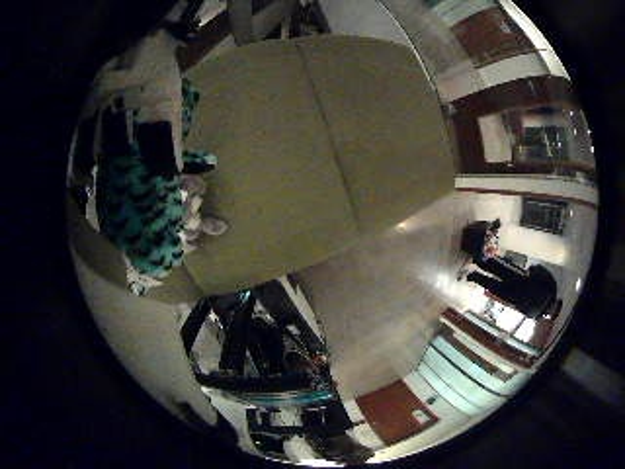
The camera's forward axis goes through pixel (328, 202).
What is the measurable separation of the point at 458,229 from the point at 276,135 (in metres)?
1.970

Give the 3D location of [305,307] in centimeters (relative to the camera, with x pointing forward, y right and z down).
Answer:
(67.0, -13.5, 57.5)

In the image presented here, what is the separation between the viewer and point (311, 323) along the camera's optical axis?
0.600 m

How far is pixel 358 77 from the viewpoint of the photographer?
38.4 centimetres

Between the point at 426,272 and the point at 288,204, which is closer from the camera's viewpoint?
the point at 288,204

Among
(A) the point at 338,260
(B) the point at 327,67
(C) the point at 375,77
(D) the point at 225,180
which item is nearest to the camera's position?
(D) the point at 225,180

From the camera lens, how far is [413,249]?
1146mm

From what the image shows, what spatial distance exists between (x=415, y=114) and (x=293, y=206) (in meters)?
0.547

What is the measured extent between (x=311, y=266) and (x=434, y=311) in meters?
2.067

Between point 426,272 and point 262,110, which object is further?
point 426,272

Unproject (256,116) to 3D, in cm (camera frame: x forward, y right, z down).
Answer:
(32.2, -19.2, -21.9)

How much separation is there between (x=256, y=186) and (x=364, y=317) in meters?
1.415

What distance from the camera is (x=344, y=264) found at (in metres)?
0.979

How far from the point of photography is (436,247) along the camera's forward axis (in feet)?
4.083

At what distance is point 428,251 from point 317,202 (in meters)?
1.374

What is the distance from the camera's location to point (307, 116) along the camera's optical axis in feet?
1.177

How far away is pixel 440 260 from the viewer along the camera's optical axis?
1299 mm

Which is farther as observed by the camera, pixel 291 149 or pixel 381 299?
pixel 381 299

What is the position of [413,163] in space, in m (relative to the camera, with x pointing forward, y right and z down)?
(0.472, 0.293, -0.134)

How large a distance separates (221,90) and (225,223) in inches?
14.57

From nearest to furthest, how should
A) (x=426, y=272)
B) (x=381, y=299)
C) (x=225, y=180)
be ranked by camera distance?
(x=225, y=180) < (x=381, y=299) < (x=426, y=272)

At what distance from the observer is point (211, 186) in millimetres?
302

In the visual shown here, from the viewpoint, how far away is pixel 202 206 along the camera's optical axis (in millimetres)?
297
